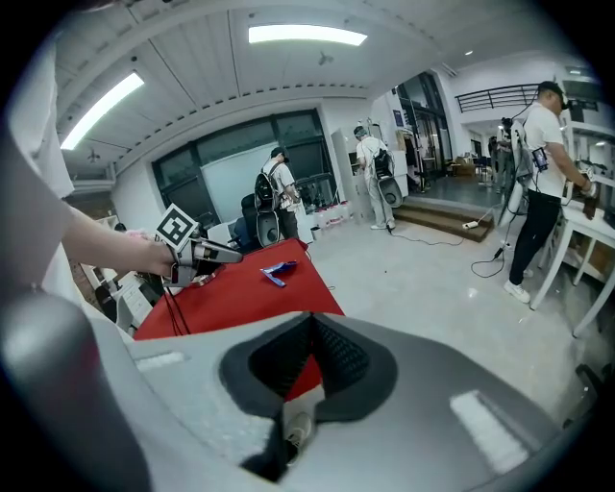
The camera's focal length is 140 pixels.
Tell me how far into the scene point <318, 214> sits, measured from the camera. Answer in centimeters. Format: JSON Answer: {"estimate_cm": 271.6}
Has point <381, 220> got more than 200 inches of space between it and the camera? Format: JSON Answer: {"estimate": false}
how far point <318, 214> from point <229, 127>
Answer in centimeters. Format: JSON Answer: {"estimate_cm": 249.1}
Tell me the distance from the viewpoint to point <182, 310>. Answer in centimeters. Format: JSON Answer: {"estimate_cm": 40.9}
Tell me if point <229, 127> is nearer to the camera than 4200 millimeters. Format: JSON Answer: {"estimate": true}
